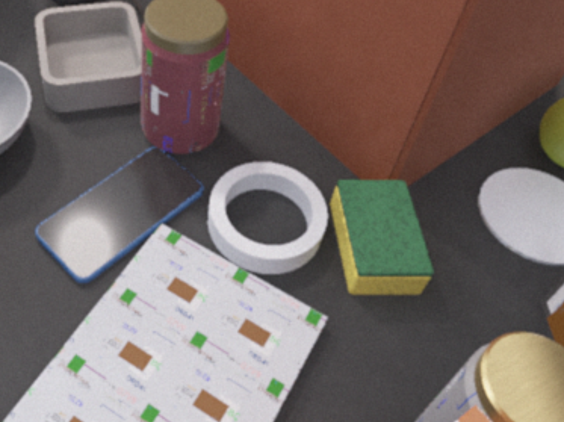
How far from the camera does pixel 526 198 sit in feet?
2.162

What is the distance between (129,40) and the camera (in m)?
0.707

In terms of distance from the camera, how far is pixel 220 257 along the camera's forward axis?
1.835ft

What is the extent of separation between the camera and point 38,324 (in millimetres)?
510

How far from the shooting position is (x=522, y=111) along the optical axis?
2.410 ft

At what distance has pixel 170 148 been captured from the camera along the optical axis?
2.026 ft

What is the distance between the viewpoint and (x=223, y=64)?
561 millimetres

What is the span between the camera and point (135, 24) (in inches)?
26.40
